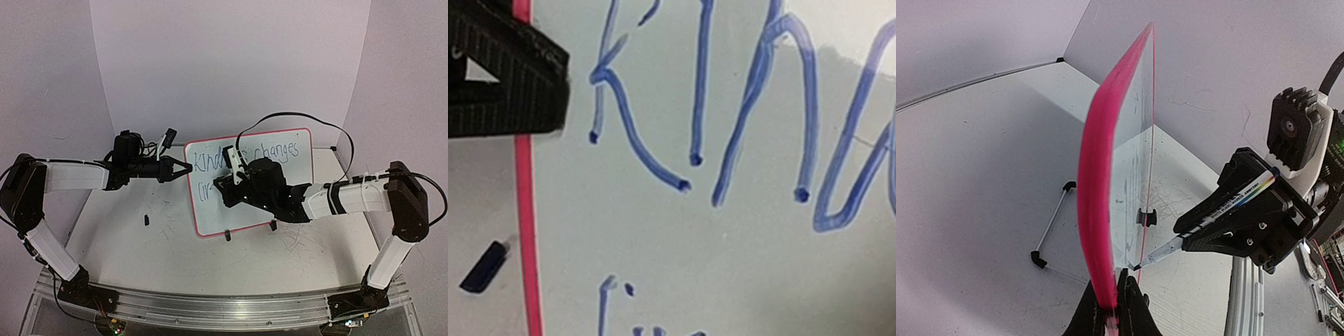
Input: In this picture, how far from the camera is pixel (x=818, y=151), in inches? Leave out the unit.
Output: 4.3
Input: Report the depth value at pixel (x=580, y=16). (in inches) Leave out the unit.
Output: 5.2
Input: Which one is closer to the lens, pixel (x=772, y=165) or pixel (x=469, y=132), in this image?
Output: pixel (x=772, y=165)
